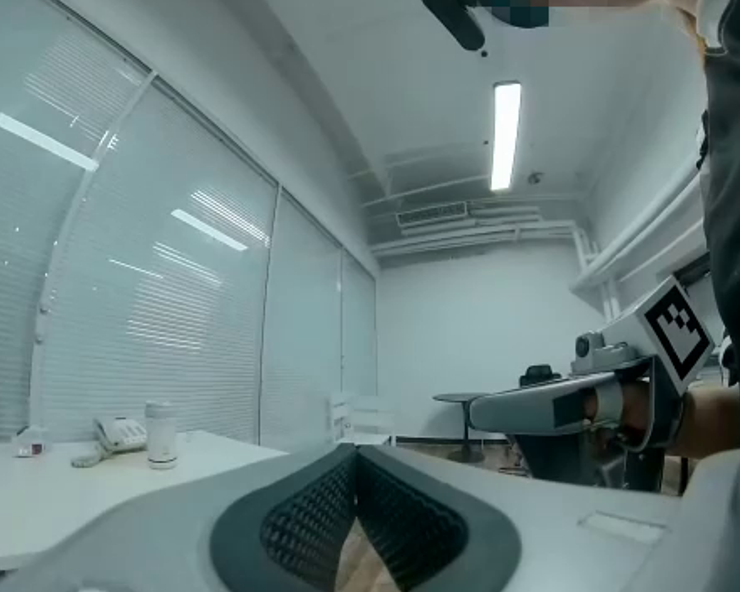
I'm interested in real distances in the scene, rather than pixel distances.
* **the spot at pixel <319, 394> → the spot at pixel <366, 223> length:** 2405 mm
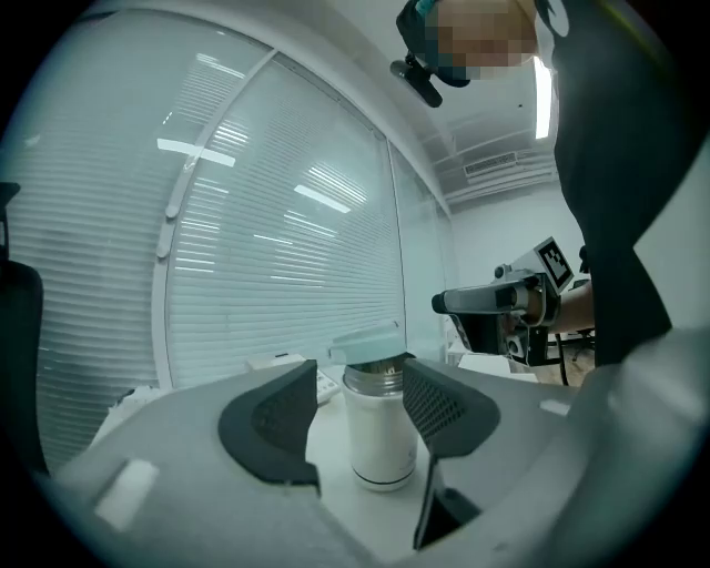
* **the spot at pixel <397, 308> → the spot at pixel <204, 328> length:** 903 mm
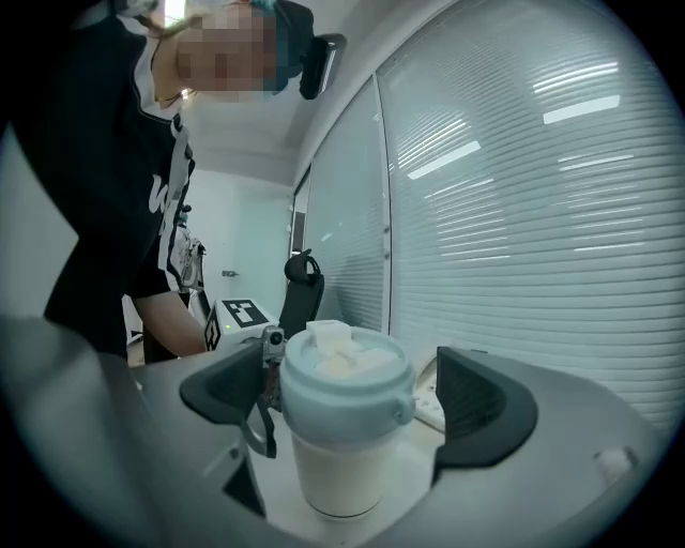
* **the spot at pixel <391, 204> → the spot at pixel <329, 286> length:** 607 mm
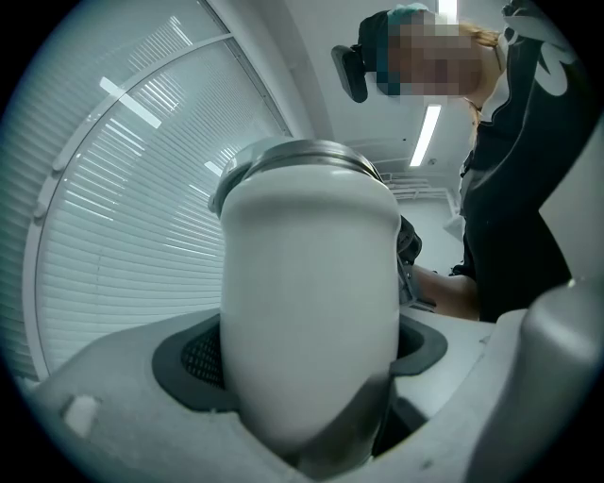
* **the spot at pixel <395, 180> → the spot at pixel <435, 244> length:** 1695 mm
